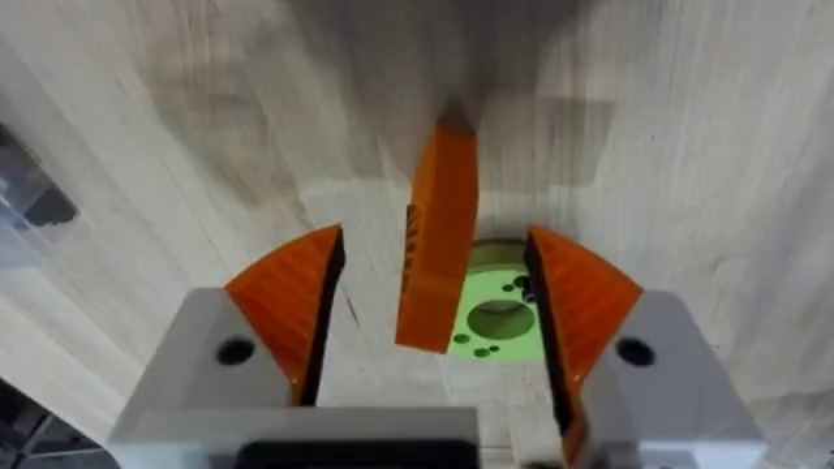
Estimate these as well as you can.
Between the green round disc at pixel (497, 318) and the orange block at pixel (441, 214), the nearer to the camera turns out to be the orange block.
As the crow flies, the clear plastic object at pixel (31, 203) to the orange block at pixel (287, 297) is 0.201 m.
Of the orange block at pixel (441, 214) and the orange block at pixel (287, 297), the orange block at pixel (441, 214) is less tall.
